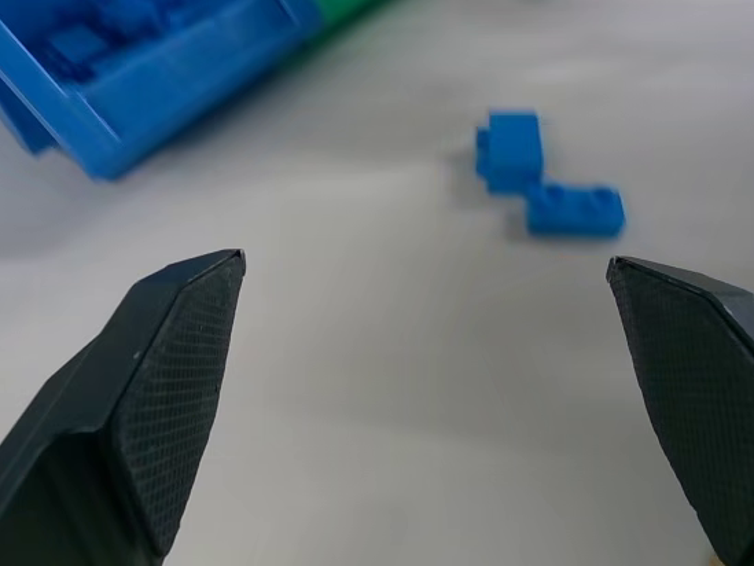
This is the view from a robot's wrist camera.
In a horizontally flipped print of this photo, which half, right or left, should you tell a friend to check for the blue block near <559, 209>? left
Does the right half of the photo contain less or more of the blue block near <559, 209> than the left half? more
